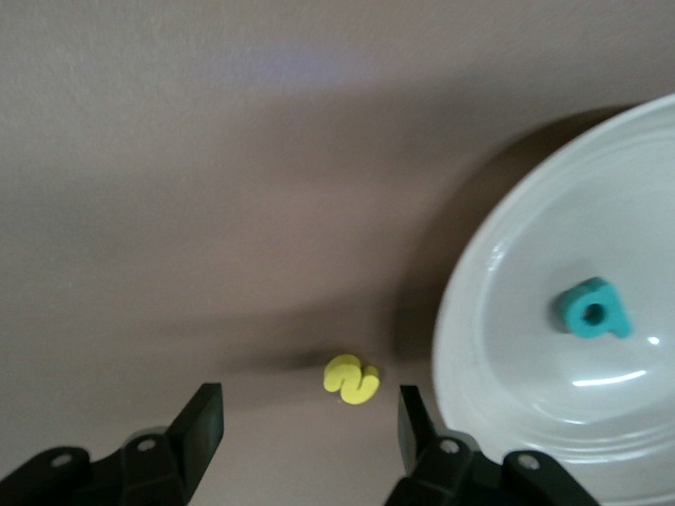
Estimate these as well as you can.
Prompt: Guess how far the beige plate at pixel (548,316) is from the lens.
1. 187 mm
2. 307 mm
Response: 1.

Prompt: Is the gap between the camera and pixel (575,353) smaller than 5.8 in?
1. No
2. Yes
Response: 1.

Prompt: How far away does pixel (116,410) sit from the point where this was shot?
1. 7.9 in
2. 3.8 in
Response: 1.

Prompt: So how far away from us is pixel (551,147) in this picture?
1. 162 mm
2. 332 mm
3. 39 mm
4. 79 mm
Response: 1.

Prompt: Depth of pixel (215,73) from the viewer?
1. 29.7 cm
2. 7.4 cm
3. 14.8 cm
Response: 3.

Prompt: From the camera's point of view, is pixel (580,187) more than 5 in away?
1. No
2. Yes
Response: 2.

